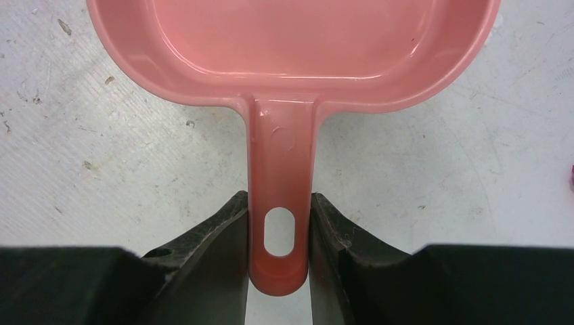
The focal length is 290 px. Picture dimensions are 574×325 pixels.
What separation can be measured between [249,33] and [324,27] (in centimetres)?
3.2

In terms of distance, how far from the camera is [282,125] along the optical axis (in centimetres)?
11.1

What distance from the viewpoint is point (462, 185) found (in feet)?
0.862

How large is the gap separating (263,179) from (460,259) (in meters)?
0.087

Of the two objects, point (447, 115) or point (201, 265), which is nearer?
point (201, 265)

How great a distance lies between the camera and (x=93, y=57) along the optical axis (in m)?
0.203

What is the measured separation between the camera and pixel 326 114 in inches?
4.37

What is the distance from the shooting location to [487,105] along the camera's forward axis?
0.820 feet

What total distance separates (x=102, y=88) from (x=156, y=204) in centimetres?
9.4

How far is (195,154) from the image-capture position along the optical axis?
8.91 inches

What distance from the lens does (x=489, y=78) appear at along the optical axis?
0.803ft

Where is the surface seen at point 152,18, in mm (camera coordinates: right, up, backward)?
(-56, 61, -124)

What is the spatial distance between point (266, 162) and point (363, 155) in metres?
0.149

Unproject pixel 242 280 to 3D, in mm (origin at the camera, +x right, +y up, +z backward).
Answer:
(-17, -48, -120)

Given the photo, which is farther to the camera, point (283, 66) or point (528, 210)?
point (528, 210)

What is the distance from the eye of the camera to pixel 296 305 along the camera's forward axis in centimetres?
26.6

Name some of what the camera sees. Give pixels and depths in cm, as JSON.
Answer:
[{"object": "pink dustpan", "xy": [291, 41], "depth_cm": 12.5}]
